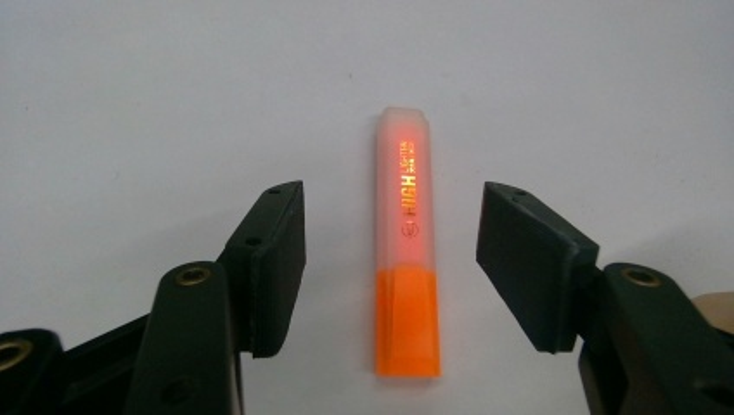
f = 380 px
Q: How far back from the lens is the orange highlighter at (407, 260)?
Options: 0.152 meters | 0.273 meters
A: 0.152 meters
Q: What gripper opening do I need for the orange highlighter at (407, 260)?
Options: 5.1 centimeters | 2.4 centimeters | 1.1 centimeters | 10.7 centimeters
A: 2.4 centimeters
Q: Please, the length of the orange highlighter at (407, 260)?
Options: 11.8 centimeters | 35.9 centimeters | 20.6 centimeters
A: 11.8 centimeters
